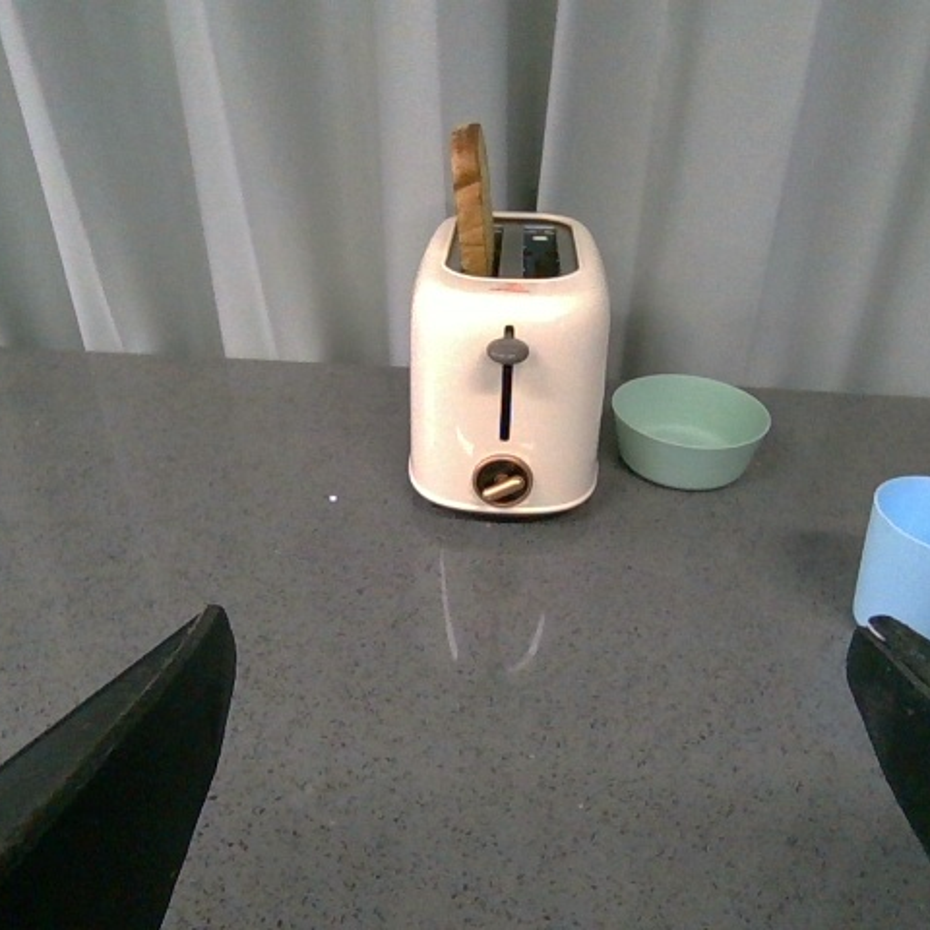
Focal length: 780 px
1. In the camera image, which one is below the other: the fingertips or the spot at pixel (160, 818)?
In the camera image, the spot at pixel (160, 818) is below the fingertips.
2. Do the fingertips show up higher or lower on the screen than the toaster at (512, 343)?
The fingertips are lower in the 2D image.
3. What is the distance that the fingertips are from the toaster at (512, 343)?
Distance is 14.3 inches.
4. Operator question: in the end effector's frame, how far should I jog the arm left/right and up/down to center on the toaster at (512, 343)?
Shift 0.7 inches right and 3.5 inches down.
